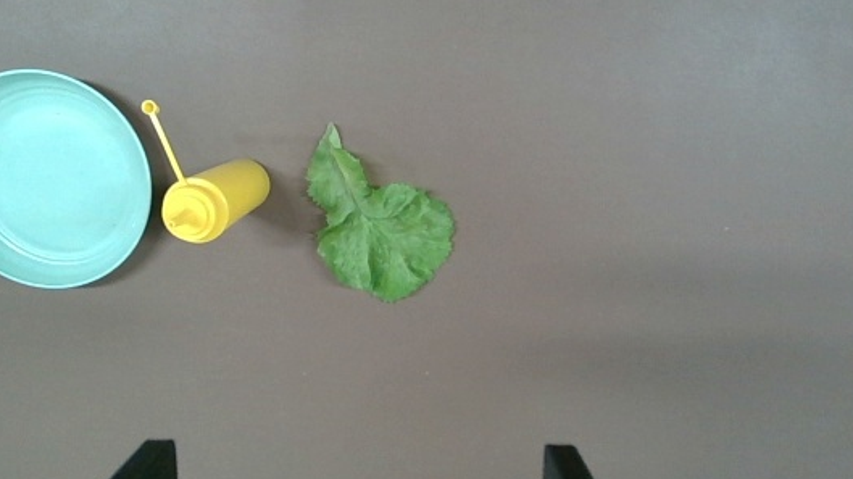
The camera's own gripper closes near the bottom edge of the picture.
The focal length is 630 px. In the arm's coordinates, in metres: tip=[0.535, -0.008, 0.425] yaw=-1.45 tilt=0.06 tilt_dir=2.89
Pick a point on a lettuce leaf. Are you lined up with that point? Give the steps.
Lettuce leaf: pixel (379, 229)
Spot straight below the gripper: (401, 218)
Offset right in the picture ≈ -0.020 m
Offset up in the picture ≈ -0.011 m
Picture right, in the arm's axes = (cos(yaw), sin(yaw)) = (cos(-1.45), sin(-1.45)) = (0.121, -0.993)
Picture up, in the arm's axes = (-sin(yaw), cos(yaw)) = (0.993, 0.121)
Move = offset right × picture right + offset up × picture up = -0.020 × (0.121, -0.993) + (-0.011) × (0.993, 0.121) = (-0.013, 0.019) m
New position = tip + move = (0.535, -0.008) + (-0.013, 0.019) = (0.522, 0.011) m
Distance to move = √((-0.013)² + 0.019²) = 0.023 m
Lined up (within 0.02 m)? 0.023 ≥ 0.02, so no
